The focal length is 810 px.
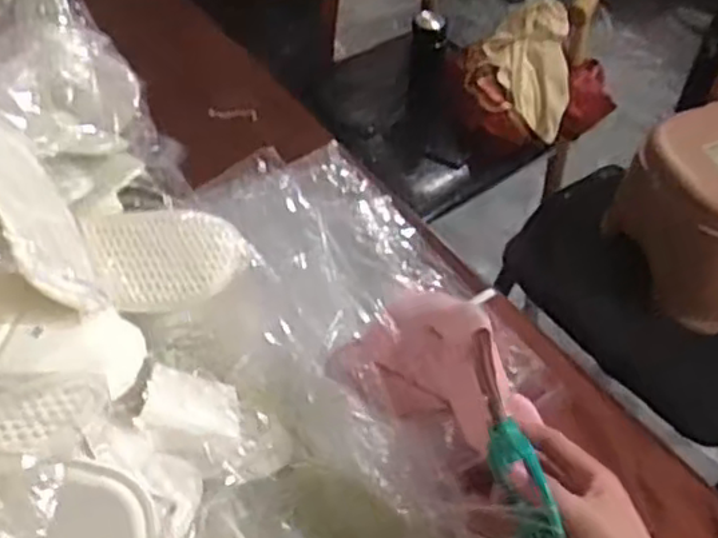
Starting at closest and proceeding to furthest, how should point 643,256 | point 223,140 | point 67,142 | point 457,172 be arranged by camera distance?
point 67,142 < point 223,140 < point 643,256 < point 457,172

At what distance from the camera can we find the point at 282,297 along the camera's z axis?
798 mm

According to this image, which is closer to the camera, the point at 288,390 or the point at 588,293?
the point at 288,390

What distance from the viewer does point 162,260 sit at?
2.502 ft

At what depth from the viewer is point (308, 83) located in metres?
1.572

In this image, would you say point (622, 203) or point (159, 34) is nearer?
point (159, 34)

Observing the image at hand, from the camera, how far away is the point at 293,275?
31.33 inches

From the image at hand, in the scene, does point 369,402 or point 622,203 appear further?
point 622,203

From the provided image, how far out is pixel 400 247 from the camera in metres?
0.824

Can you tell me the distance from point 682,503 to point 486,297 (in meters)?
0.262

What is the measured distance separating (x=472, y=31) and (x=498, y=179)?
1.168 m

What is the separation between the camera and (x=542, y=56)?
54.68 inches

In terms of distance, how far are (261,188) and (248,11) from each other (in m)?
0.787

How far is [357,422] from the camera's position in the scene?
69.9 centimetres

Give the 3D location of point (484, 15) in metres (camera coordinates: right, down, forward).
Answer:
(0.381, -0.769, 2.463)

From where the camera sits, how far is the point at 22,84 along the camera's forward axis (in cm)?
81.6

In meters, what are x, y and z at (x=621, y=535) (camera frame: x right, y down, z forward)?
(0.160, 0.163, 0.489)

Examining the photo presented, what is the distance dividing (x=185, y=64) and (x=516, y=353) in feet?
1.871

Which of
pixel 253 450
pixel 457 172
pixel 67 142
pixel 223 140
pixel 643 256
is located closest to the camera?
pixel 253 450

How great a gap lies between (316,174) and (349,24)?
190.4cm

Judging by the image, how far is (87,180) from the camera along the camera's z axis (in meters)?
0.828

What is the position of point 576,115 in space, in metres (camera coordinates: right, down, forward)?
(0.389, -0.274, 1.441)

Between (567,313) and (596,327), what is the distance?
3.25 inches
